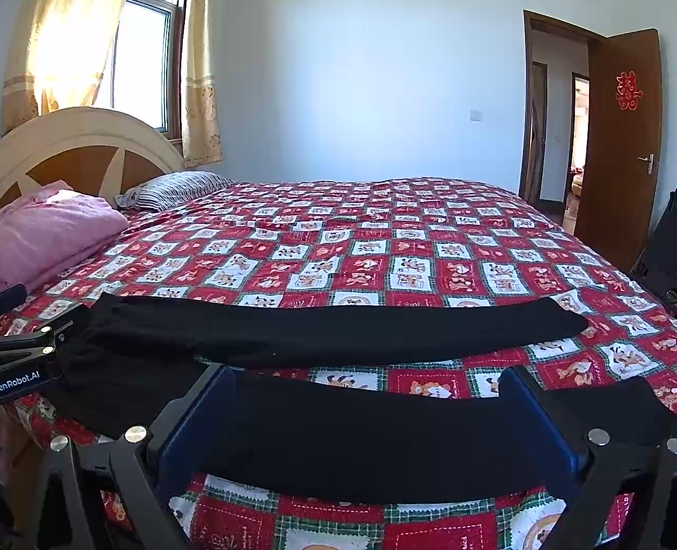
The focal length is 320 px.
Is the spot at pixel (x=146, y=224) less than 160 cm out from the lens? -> yep
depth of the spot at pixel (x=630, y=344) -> approx. 31.2 cm
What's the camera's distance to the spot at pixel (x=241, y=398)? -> approx. 32.9 cm
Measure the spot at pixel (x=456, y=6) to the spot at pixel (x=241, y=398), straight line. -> approx. 282.9 cm
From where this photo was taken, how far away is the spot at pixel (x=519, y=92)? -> approx. 195.0 cm
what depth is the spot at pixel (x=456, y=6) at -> approx. 172.4 cm
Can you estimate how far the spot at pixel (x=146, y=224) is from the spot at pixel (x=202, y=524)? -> approx. 106.2 cm
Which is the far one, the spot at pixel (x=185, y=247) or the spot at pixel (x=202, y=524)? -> the spot at pixel (x=185, y=247)
